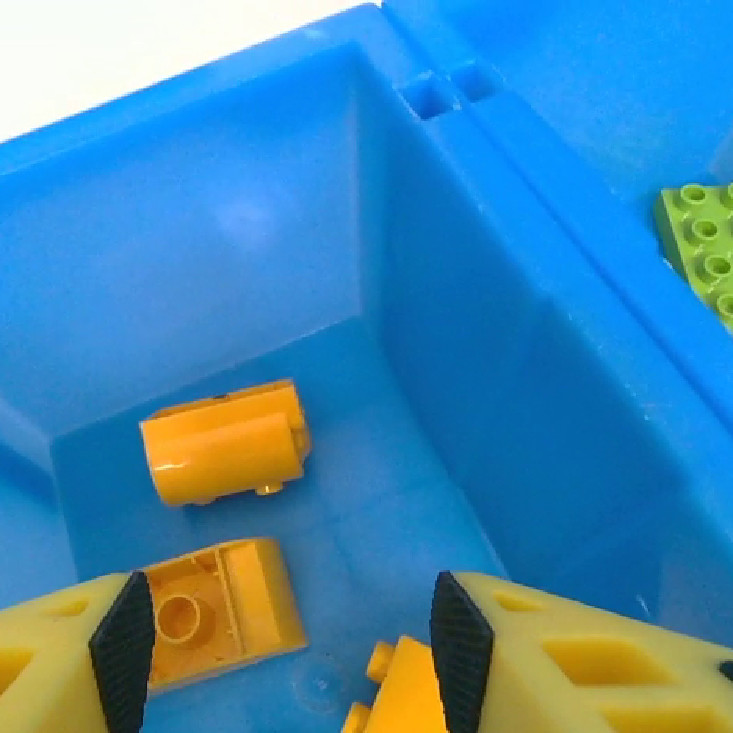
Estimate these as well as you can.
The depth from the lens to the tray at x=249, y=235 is 17.4 centimeters.
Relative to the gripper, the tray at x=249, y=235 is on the left.
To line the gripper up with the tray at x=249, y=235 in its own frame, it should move 1.1 centimeters left and 3.2 centimeters up.
